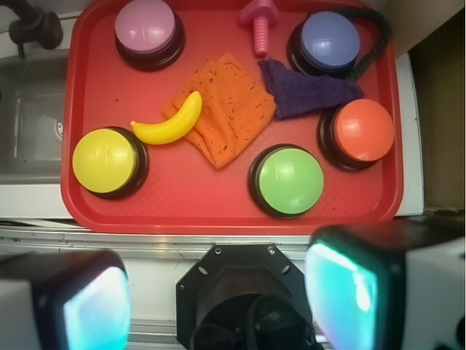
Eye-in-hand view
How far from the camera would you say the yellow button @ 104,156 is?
About 24.5cm from the camera.

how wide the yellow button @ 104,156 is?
It measures about 6.7cm.

